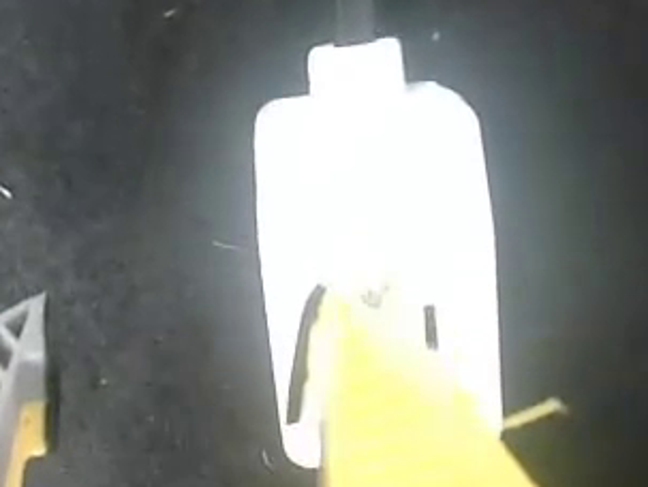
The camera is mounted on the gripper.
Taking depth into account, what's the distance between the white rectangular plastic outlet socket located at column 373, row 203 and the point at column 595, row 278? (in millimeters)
About 39 mm.
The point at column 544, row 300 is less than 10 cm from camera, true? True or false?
False.
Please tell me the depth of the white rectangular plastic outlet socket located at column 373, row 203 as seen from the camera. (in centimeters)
About 13 cm.
